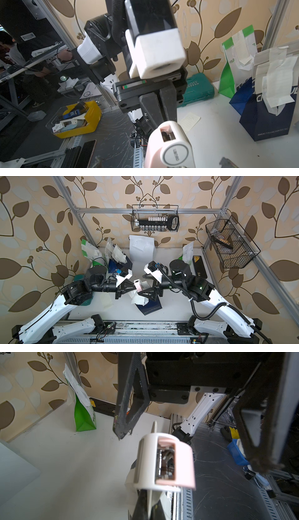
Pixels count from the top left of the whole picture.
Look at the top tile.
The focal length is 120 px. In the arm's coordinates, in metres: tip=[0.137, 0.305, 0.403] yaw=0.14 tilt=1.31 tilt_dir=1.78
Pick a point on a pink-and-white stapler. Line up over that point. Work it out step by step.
Pink-and-white stapler: pixel (168, 152)
Going straight down, the gripper lands at: (160, 167)
Gap right in the picture: about 0.009 m
Gap up in the picture: about 0.006 m
Picture right, in the arm's axes = (cos(yaw), sin(yaw)) = (cos(0.14), sin(0.14)) = (0.990, 0.140)
Picture up, in the arm's axes = (-sin(yaw), cos(yaw)) = (-0.140, 0.990)
Move = gap right * picture right + gap up * picture up = 0.009 * (0.990, 0.140) + 0.006 * (-0.140, 0.990) = (0.008, 0.007) m
Target = tip + move = (0.137, 0.305) + (0.008, 0.007) = (0.145, 0.312) m
Length of the move = sqrt(0.008^2 + 0.007^2) = 0.011 m
Lined up before the move (within 0.02 m)? 0.011 < 0.02, so yes
